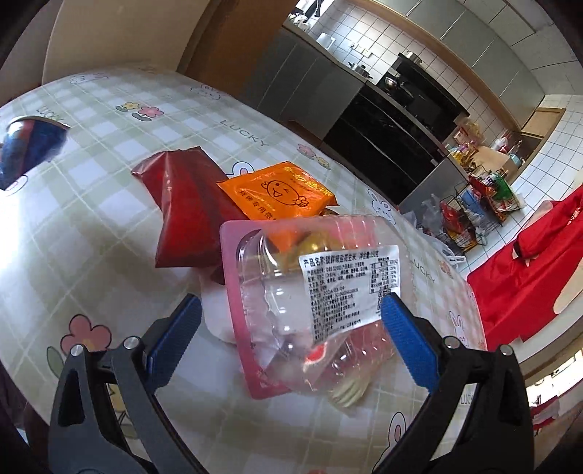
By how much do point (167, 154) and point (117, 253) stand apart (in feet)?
0.29

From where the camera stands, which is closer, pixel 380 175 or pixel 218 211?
pixel 218 211

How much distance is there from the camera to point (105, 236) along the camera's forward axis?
0.419 feet

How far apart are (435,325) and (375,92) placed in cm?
183.8

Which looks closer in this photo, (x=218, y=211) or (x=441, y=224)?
(x=218, y=211)

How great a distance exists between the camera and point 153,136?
0.22 metres

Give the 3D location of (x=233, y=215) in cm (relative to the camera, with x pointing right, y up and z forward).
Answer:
(-4.2, 1.3, 15.6)

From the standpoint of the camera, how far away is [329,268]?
11.8 cm

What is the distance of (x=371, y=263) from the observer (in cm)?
13.4

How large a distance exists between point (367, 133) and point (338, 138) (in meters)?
0.27

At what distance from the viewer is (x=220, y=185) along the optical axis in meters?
0.17

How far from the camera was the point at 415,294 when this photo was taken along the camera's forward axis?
0.31 m

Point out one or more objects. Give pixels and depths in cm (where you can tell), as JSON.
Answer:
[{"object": "clear plastic tray", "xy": [309, 291]}, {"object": "orange packet", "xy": [280, 191], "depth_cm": 19.3}]

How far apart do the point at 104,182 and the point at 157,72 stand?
16.64 inches

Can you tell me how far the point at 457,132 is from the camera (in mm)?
1638

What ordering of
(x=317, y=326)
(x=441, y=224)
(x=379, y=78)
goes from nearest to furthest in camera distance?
(x=317, y=326) < (x=441, y=224) < (x=379, y=78)

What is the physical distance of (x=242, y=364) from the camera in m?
0.12

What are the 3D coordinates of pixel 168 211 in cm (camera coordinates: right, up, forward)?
(-8.0, 1.4, 12.9)
